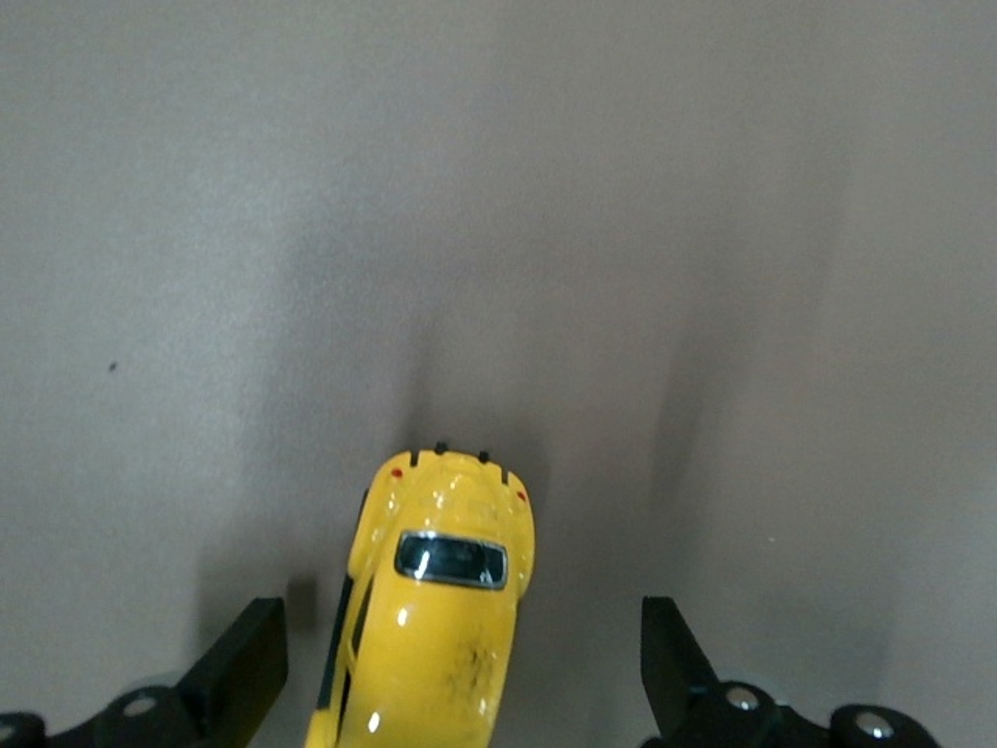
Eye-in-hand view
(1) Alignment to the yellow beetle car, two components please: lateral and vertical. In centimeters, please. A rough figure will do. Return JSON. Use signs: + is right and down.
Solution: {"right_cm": 0, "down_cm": -3}
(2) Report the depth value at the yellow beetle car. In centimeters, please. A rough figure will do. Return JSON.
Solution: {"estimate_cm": 13}
